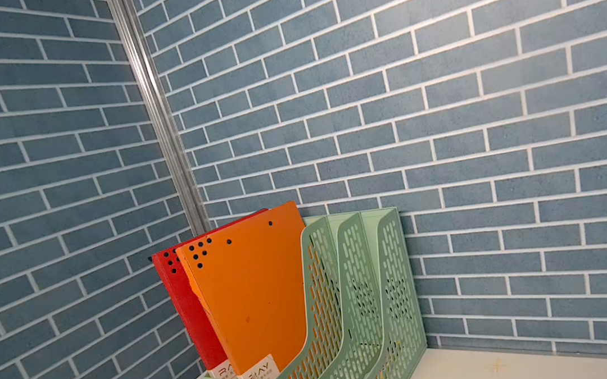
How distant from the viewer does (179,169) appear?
3.266ft

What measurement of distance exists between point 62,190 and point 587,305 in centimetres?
96.5

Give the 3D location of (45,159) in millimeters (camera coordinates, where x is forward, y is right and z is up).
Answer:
(822, -461, 46)

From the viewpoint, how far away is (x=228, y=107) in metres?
0.88

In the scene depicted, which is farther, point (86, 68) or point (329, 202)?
point (86, 68)

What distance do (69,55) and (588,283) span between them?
1.03 metres

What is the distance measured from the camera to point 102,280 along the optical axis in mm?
855

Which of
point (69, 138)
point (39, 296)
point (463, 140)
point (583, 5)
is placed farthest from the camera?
point (69, 138)

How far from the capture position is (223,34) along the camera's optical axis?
2.731 feet

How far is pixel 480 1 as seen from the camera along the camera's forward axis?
1.713 feet

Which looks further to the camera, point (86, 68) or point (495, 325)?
point (86, 68)

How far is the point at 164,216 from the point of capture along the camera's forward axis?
95.8 cm

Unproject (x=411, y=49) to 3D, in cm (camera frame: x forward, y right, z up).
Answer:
(60.1, 17.7, 20.8)

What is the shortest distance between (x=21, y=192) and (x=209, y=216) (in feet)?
1.16

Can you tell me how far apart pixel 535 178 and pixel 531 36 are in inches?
7.61

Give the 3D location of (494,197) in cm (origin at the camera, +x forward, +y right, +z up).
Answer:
(57.8, 31.8, -1.3)

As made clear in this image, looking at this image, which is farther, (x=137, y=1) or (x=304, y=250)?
(x=137, y=1)

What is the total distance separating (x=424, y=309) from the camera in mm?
707

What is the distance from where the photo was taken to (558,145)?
0.50m

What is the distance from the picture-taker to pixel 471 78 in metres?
0.55

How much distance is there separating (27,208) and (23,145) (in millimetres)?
106

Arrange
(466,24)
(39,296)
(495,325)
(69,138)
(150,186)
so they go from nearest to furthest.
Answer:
(466,24), (495,325), (39,296), (69,138), (150,186)

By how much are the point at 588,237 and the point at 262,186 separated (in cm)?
64.7
